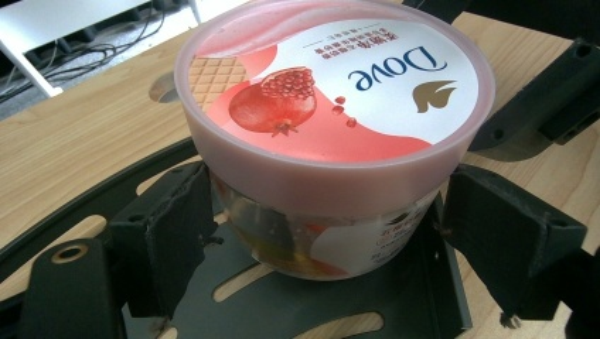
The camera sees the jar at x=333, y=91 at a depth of 7.3 centimetres.
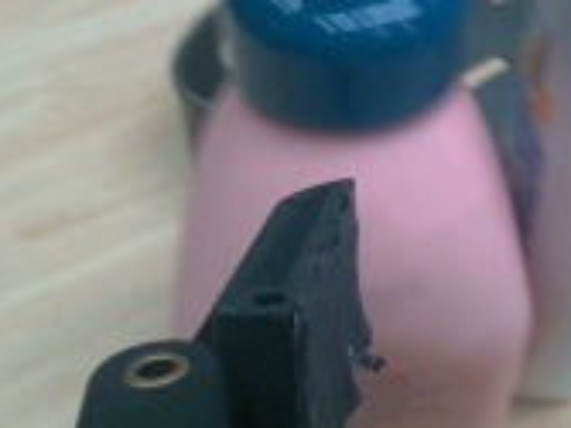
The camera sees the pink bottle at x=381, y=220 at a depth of 11.2 centimetres.
